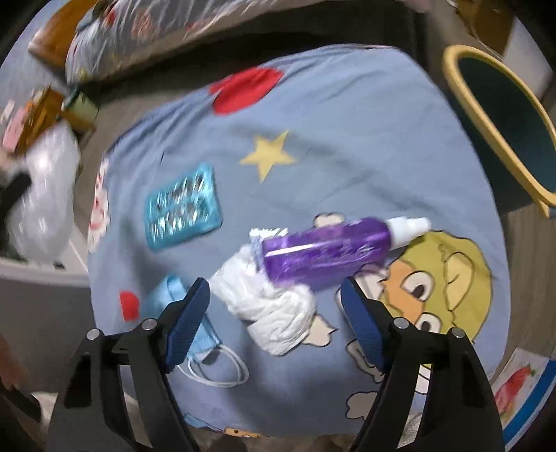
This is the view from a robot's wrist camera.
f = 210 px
What distance is the blue cartoon cover seen at (348, 139) from the camera at? No need to be exact. Answer in a sentence.
The camera sees the blue cartoon cover seen at (348, 139) at a depth of 17 cm.
Figure out whether the surface at (419, 265) or the surface at (304, 158) is nearer the camera. Answer in a sentence.
Between the surface at (304, 158) and the surface at (419, 265), the lens is nearest to the surface at (419, 265).
Guess how far the white tissue wad seen at (275, 306) is from the lens. No need to be exact. Answer in a sentence.
The range from the camera to the white tissue wad seen at (275, 306) is 15 cm.
What's the camera depth reading for the surface at (215, 355)? No need to be exact. Answer in a sentence.
Measured from the camera, the surface at (215, 355) is 17 cm away.
